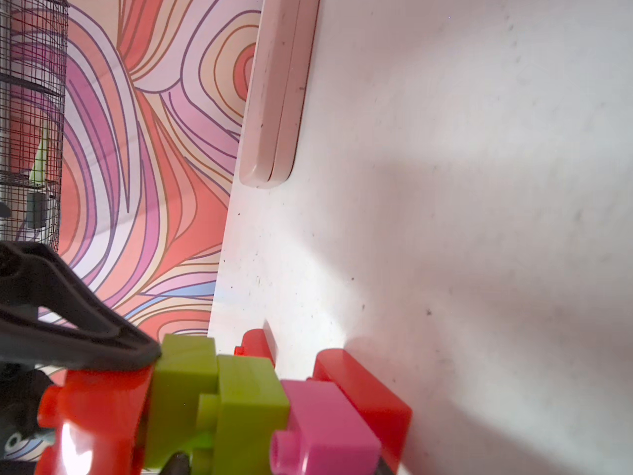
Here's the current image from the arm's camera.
1. How far sideways must you move the gripper to be aligned with the top red brick at x=98, y=462? (Unit: cm) Tell me briefly.
4.1 cm left, roughly.
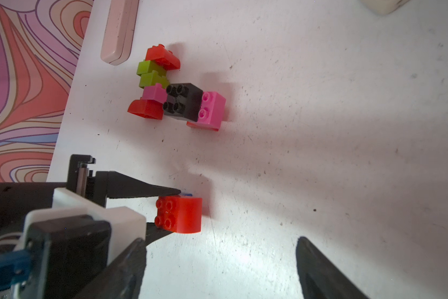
2. How far sideways must you move the gripper to be aligned with the curved red brick? (Unit: cm) Tell me briefly.
4.3 cm left, roughly.
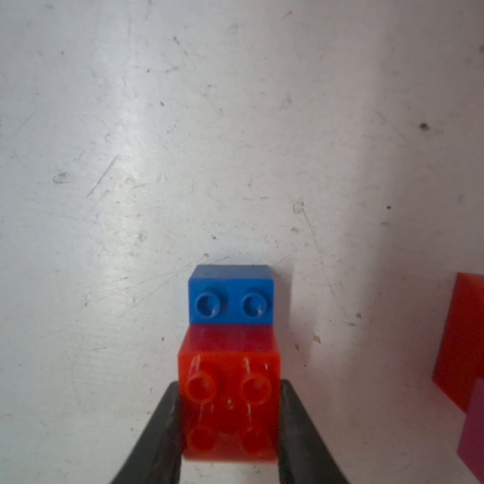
3. How far sideways must you move the gripper to be aligned with the red brick at x=229, y=402? (Unit: cm) Tell me briefly.
0.2 cm left, roughly.
